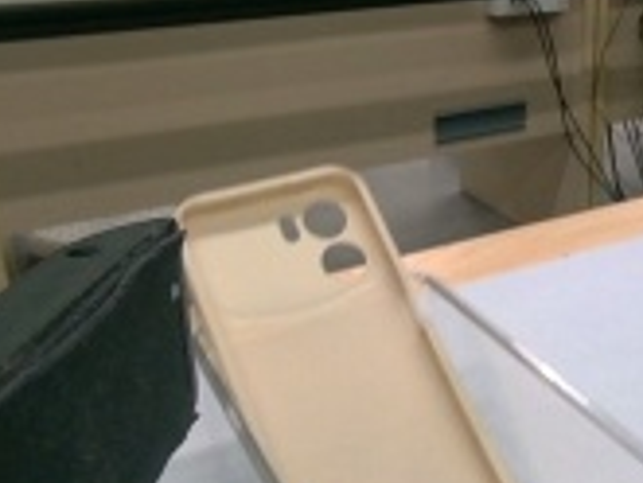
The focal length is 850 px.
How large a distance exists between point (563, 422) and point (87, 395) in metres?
0.22

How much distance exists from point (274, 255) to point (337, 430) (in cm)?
7.6

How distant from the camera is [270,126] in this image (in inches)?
60.72

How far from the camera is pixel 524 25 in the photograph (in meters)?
1.62

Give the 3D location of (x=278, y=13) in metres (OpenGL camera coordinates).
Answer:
(-0.053, 0.302, -1.136)

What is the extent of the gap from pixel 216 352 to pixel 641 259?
0.31m

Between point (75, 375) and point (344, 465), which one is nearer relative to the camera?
point (75, 375)

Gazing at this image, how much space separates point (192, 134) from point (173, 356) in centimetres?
143.8

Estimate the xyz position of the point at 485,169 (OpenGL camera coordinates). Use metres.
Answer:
(0.445, 0.195, -2.253)

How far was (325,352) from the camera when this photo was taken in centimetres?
32.8

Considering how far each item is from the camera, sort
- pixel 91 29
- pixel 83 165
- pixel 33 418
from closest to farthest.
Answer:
pixel 33 418, pixel 91 29, pixel 83 165

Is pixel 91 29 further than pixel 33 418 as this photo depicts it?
Yes

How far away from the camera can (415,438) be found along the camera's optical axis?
0.31 metres

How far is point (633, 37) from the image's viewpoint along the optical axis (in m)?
1.72

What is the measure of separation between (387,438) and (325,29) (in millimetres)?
1268

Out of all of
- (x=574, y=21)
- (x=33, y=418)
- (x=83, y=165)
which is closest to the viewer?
(x=33, y=418)

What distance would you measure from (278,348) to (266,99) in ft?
4.03

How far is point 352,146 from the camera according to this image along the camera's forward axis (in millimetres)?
1614

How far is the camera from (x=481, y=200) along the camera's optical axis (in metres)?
2.33

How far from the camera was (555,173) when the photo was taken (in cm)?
193.9

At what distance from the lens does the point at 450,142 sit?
1.69 m

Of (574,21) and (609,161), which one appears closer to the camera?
(574,21)

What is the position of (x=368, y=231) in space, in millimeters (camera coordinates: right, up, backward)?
(21, 4, -356)
